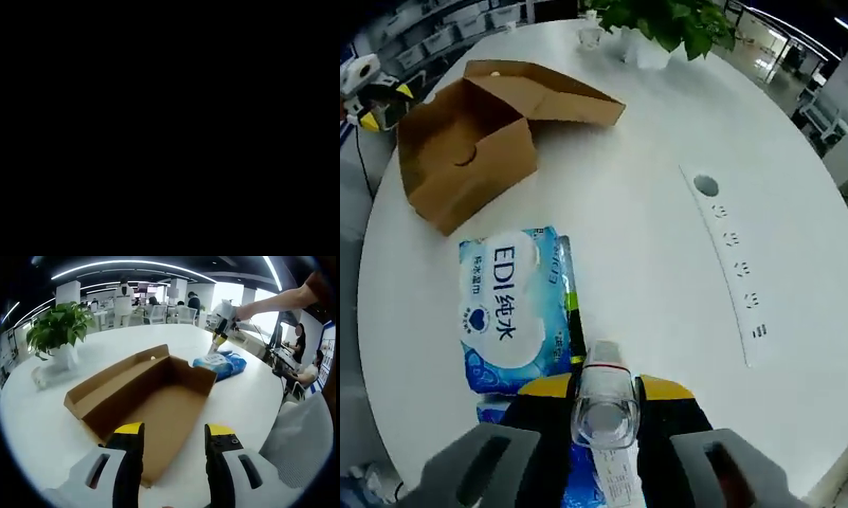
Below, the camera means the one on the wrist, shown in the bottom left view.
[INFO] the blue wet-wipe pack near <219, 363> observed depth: 37 cm
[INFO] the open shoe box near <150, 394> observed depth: 33 cm
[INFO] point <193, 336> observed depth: 81 cm
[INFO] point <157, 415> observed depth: 27 cm
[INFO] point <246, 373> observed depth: 47 cm
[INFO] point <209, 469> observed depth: 6 cm
